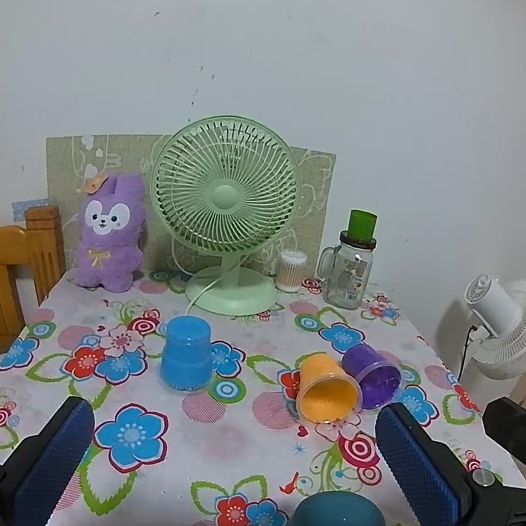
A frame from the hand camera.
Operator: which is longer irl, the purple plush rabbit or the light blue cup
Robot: purple plush rabbit
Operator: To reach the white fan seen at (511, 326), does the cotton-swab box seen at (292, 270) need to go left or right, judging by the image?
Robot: right
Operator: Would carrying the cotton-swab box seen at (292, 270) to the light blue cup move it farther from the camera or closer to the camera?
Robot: closer
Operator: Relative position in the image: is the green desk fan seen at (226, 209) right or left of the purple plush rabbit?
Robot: right
